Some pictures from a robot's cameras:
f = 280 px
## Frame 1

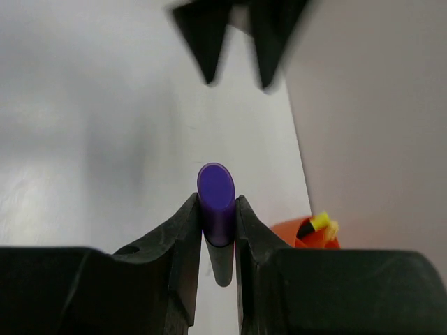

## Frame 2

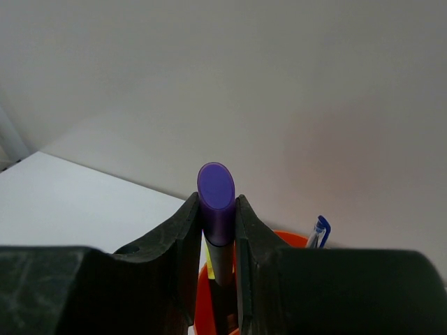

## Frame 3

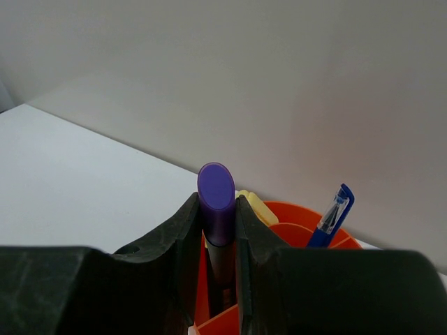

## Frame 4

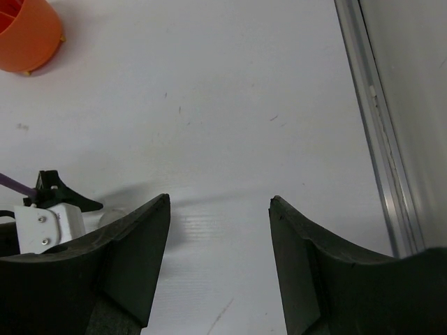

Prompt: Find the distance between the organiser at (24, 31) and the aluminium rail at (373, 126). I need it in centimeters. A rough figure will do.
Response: Roughly 54 centimetres.

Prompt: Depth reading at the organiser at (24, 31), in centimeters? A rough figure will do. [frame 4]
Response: Maybe 42 centimetres.

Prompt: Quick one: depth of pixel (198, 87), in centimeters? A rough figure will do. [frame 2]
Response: It's 32 centimetres away.

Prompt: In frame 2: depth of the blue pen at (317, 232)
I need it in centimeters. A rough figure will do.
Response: Roughly 21 centimetres from the viewpoint.

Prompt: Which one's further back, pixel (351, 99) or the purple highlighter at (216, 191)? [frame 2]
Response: Pixel (351, 99), by depth.

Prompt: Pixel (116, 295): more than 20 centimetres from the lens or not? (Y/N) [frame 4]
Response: N.

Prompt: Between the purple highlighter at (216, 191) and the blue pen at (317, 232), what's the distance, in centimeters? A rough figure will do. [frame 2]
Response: About 13 centimetres.

